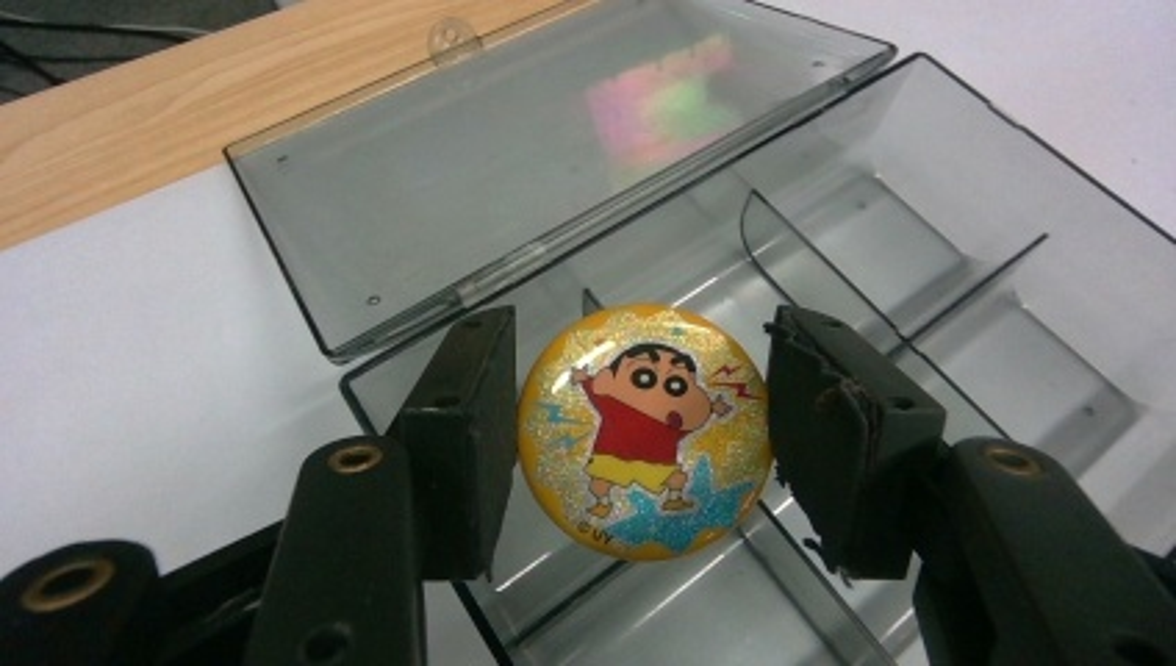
gripper aperture needed for the round badge @ (642,406)?
(1) 0.119 m
(2) 0.066 m
(3) 0.037 m
Answer: (3) 0.037 m
What depth would a depth sensor at the camera report for the round badge @ (642,406)?
(1) 0.136 m
(2) 0.089 m
(3) 0.058 m
Answer: (2) 0.089 m
